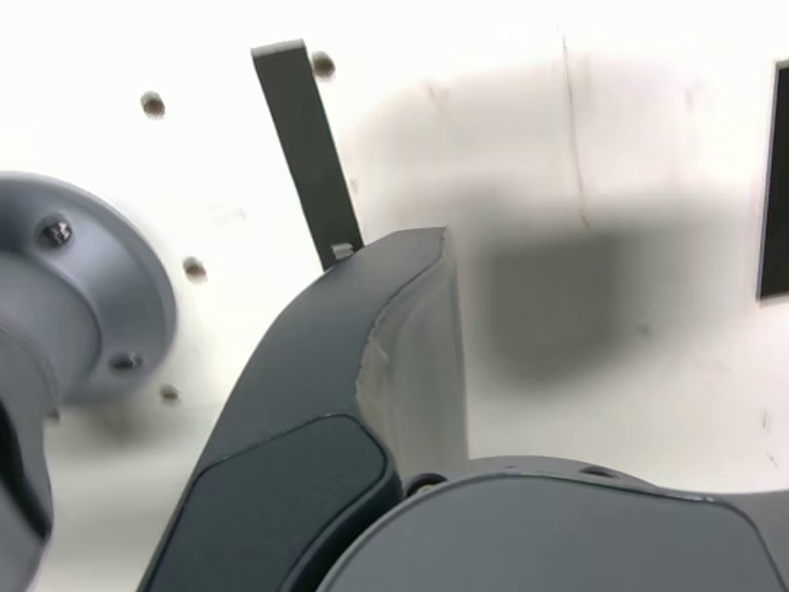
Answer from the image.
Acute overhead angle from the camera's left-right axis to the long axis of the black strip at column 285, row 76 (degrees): 76
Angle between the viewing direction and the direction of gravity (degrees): 29
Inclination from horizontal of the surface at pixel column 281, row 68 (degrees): 0
